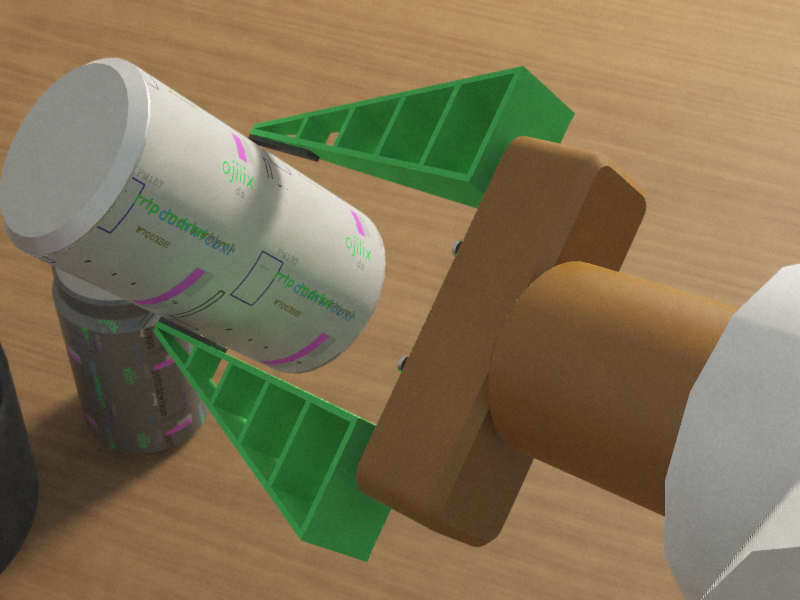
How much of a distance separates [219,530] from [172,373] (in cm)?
9.3

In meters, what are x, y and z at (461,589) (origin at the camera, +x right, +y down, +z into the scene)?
(0.034, 0.159, 0.699)

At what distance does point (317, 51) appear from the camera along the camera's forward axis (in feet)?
3.414

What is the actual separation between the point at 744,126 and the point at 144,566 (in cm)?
56.7

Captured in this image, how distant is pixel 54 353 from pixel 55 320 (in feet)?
0.095

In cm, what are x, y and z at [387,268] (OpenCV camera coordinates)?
(-0.9, -2.1, 86.9)

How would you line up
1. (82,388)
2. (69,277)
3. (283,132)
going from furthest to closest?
(82,388) → (69,277) → (283,132)

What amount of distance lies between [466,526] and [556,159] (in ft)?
0.314

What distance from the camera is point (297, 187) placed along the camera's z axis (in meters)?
0.424

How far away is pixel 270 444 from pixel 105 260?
2.90 inches

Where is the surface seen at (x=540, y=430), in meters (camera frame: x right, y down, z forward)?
(0.033, 0.030, 0.298)

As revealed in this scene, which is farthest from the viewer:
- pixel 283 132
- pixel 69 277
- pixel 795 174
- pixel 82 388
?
pixel 795 174

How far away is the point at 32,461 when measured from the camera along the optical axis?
28.53 inches

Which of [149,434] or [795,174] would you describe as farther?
[795,174]

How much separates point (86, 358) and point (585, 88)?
49.1 cm

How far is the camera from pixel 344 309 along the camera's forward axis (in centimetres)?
43.7

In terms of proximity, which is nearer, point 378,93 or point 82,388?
point 82,388

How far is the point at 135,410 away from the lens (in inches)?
28.43

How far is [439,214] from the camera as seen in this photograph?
0.908 meters

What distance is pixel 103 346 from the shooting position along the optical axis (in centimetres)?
68.3

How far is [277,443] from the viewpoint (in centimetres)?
37.7

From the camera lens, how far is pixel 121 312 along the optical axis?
66.8 centimetres
